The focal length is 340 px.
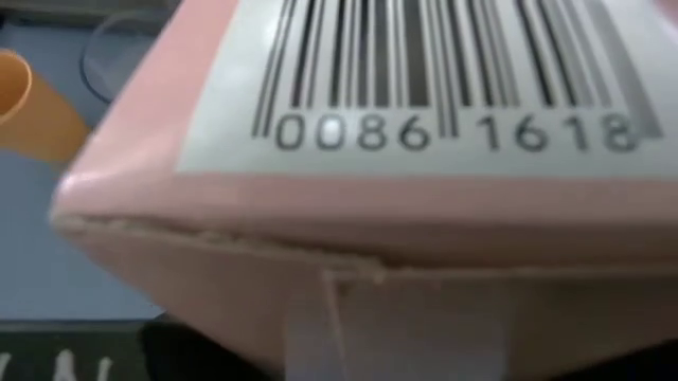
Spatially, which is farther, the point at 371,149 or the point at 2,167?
the point at 2,167

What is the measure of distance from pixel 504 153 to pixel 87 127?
45.4 cm

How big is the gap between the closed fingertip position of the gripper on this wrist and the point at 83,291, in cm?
35.3

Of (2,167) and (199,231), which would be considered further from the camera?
(2,167)

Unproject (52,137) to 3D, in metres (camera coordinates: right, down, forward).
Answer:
(-0.278, -0.056, 0.326)

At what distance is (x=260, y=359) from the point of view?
0.062 metres

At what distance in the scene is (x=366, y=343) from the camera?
61 millimetres

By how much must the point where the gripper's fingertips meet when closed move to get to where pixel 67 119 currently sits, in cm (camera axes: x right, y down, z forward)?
(-28.1, -9.4, 22.5)

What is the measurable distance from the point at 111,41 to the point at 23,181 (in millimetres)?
194

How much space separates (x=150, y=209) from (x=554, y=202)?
56 mm

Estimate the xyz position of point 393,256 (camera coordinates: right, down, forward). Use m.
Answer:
(0.007, 0.009, 0.049)

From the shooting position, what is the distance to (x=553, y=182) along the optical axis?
4.8cm

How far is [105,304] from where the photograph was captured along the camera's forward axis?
1.078ft

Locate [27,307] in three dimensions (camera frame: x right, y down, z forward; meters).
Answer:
(-0.302, 0.108, 0.325)

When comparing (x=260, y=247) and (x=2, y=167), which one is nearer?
(x=260, y=247)

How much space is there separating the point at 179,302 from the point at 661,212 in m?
0.070

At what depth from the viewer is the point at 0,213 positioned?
0.357 meters

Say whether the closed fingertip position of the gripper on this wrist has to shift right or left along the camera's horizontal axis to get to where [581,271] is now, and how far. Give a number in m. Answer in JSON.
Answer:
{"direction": "right", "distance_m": 0.023}

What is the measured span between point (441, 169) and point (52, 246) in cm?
43.4

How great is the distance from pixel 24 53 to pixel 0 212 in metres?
0.206

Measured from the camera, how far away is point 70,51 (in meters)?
0.423

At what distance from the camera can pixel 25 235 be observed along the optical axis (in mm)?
350

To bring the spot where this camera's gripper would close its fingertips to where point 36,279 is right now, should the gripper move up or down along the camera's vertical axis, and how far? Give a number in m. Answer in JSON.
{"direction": "down", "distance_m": 0.065}

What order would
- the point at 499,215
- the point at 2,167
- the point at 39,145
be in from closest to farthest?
the point at 499,215
the point at 39,145
the point at 2,167

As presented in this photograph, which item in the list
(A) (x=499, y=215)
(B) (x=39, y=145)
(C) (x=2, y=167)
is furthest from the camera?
(C) (x=2, y=167)

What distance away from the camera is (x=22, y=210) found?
35.9cm

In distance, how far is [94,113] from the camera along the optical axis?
0.397m
